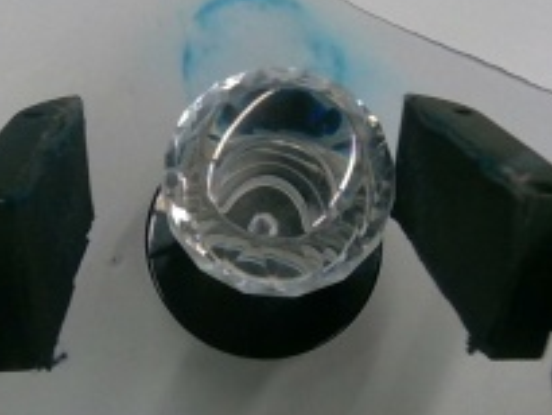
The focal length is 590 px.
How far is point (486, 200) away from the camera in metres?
0.085

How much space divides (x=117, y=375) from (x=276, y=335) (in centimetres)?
4.0

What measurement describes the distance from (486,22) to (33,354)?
15.2 centimetres

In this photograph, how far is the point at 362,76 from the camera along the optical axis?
0.545ft

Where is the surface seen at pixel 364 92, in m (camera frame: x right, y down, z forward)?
(0.024, -0.032, 0.165)

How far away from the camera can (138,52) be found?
16.4cm

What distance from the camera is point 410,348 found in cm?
14.8

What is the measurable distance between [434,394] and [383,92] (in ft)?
0.260

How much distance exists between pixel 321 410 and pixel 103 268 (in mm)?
64

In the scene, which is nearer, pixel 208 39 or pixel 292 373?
pixel 292 373

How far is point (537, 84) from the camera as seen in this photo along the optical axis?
169 mm

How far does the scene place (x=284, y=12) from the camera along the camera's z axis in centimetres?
17.0

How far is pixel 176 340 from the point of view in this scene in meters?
0.144

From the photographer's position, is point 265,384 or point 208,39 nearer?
point 265,384

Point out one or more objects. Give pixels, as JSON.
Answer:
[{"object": "stamp", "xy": [276, 184]}]

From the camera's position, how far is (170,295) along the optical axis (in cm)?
14.3

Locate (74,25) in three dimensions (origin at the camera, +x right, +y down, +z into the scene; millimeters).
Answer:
(-59, -53, 164)
